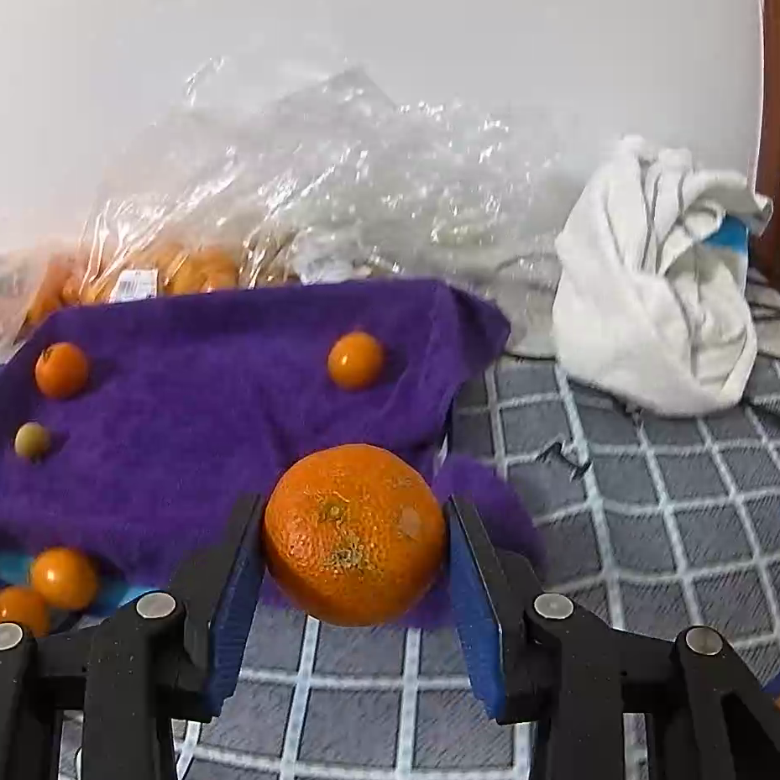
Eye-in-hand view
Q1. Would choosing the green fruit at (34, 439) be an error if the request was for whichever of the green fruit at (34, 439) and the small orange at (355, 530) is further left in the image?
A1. No.

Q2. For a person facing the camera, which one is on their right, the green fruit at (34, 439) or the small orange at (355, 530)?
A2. The green fruit.

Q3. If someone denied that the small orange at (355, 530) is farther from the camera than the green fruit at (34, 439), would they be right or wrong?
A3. Right.

